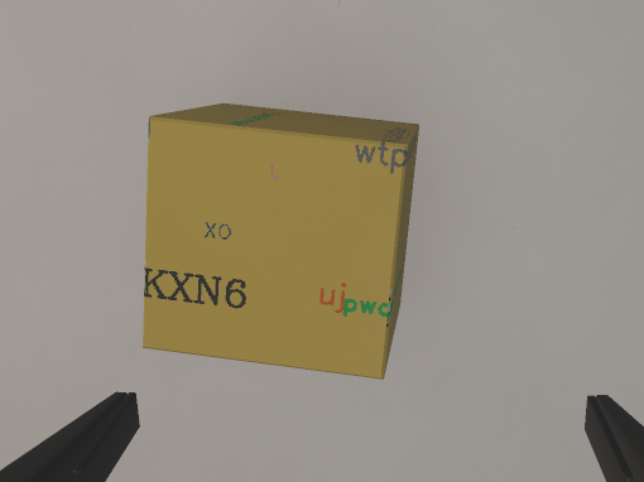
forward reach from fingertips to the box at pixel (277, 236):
4.0 cm
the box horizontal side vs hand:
left
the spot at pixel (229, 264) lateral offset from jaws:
3.9 cm left
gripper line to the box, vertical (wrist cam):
2.7 cm up
